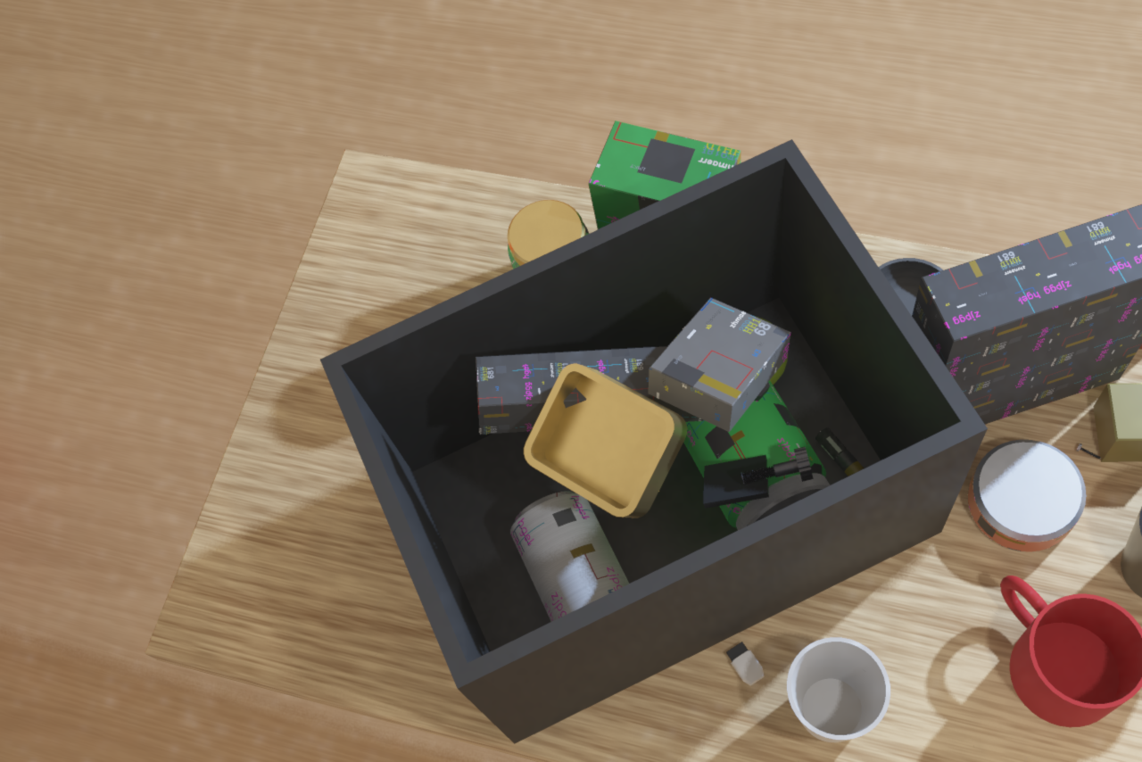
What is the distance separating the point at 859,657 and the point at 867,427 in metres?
0.204

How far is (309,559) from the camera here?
3.583 ft

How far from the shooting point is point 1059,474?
1.006 meters

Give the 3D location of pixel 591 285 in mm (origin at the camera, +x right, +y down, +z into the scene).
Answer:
(16, -72, 975)

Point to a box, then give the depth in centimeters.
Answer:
(718, 364), 90.0 centimeters

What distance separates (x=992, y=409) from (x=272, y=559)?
612mm

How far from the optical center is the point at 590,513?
3.357 ft

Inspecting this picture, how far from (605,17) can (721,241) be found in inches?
51.86

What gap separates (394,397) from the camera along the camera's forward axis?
0.987 meters

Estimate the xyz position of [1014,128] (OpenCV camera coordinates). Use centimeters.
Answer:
(69.8, -39.8, 202.2)

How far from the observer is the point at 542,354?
37.44 inches

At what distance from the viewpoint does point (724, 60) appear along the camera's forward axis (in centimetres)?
214.6

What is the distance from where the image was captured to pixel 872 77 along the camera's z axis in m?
2.095

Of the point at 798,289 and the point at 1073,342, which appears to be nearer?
the point at 1073,342

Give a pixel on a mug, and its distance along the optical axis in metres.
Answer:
(1073,655), 0.978 metres

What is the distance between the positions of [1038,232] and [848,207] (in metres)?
0.286

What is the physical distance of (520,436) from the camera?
1.111m

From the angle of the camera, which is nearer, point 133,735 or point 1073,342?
point 1073,342
